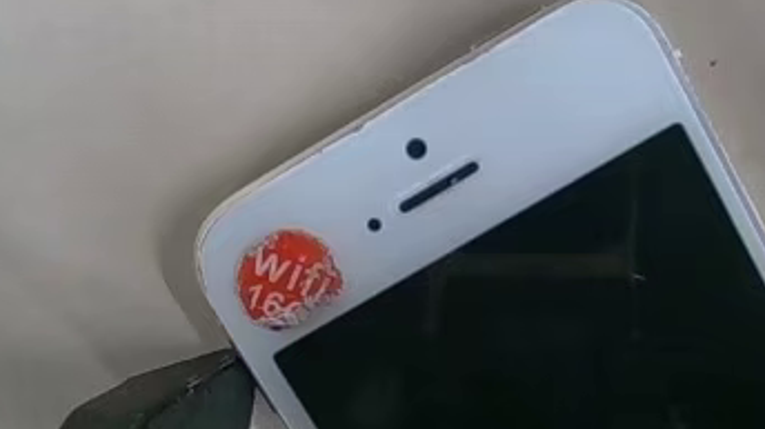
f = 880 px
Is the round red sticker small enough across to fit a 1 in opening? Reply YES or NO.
YES
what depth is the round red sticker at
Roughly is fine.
4 in
